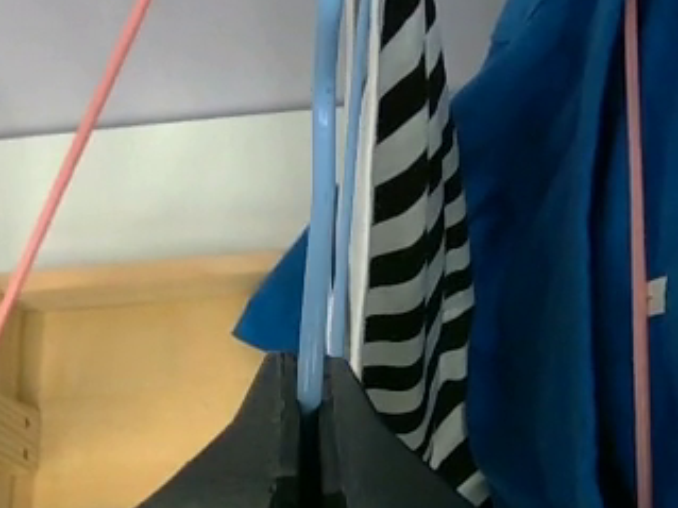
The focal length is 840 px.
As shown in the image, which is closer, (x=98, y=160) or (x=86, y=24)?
(x=86, y=24)

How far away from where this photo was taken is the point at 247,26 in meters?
0.60

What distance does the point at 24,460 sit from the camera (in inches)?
22.44

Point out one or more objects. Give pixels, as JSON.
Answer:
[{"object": "hanger", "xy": [319, 64]}]

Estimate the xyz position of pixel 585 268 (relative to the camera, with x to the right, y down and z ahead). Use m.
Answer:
(0.088, 0.005, 0.301)

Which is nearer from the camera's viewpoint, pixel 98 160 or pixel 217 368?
pixel 217 368

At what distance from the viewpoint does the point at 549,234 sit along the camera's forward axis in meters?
0.35

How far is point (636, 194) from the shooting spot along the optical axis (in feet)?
0.87

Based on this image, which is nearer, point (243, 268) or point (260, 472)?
point (260, 472)

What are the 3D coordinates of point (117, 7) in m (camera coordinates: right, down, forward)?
(-0.152, -0.169, 0.567)

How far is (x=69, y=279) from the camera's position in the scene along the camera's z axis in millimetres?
596

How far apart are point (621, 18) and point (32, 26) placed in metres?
0.44

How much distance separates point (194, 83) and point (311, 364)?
56.2cm

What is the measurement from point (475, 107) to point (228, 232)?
31.1 centimetres

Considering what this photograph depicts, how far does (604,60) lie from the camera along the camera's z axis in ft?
0.95

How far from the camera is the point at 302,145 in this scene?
2.265ft

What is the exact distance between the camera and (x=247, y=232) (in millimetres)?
661
